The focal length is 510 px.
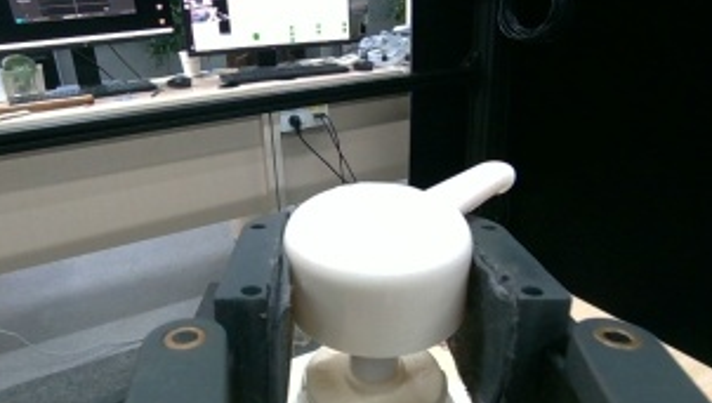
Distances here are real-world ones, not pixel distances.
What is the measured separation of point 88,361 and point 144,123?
0.940 metres

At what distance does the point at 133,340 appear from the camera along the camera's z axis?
1624 mm

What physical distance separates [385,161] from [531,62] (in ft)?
2.251

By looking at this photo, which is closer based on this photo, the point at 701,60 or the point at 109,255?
the point at 701,60

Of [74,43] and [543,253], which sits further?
[74,43]

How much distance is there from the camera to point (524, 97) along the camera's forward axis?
139.5 cm

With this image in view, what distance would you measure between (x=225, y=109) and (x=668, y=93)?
93.3 cm

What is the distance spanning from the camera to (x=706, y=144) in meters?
1.078

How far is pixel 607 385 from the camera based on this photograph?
6.3 centimetres

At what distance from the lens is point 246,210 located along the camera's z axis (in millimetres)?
1720

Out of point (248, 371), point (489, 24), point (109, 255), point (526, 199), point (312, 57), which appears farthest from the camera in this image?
point (109, 255)

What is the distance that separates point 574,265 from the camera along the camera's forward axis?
1.406m

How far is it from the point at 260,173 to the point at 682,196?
46.03 inches

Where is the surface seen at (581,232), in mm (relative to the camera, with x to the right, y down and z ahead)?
(585, 81, 1364)

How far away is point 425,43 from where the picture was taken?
136.0cm

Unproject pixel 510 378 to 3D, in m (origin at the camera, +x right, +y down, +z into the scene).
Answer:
(0.024, 0.028, 0.080)

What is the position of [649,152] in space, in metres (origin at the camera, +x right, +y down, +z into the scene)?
(0.650, -0.109, 1.172)

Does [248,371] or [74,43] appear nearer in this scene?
[248,371]

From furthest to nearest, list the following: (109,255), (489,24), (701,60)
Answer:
(109,255) → (489,24) → (701,60)

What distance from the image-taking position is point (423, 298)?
85 mm

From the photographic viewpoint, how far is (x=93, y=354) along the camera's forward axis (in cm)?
155.9

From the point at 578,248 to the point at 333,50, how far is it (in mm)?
1174

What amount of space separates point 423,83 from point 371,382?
1.282 m
